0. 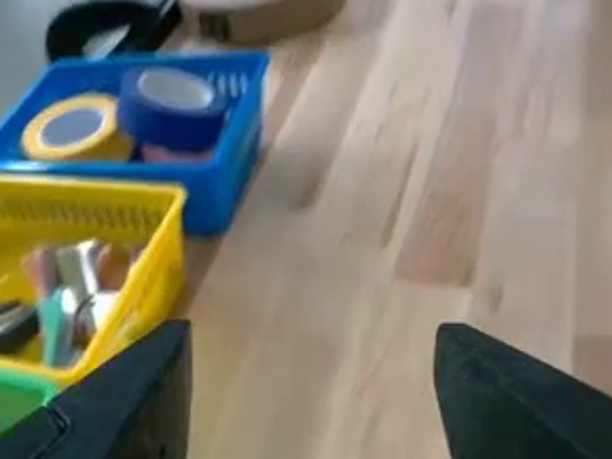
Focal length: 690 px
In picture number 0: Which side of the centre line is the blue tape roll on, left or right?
left
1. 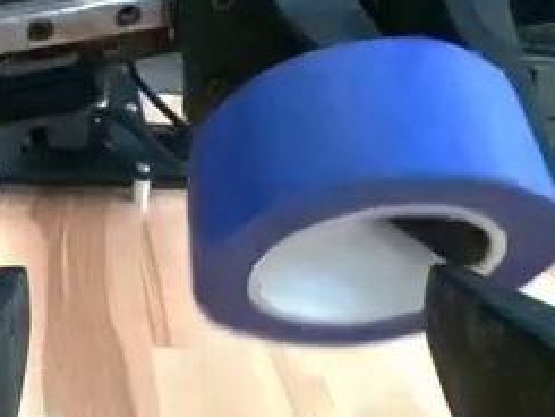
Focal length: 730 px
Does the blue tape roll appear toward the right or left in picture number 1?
right
